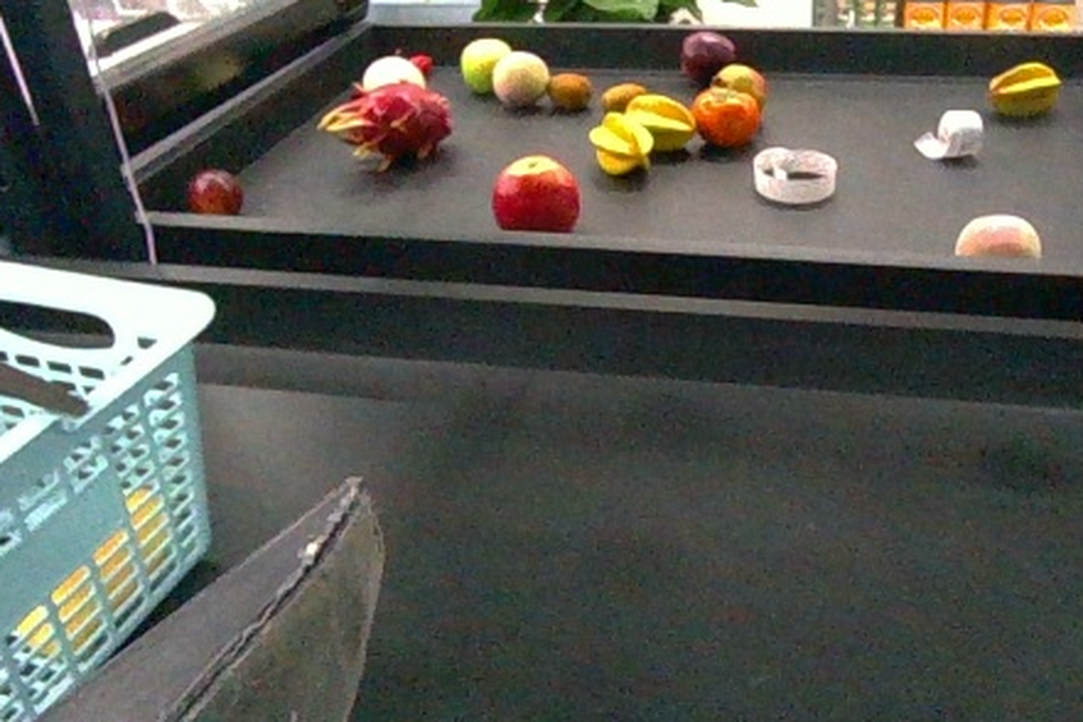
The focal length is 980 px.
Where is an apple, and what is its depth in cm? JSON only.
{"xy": [534, 192], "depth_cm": 104.8}
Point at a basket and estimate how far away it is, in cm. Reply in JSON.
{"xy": [47, 529], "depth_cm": 50.1}
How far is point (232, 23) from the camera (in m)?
1.314
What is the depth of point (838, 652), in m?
0.600
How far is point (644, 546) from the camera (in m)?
0.677
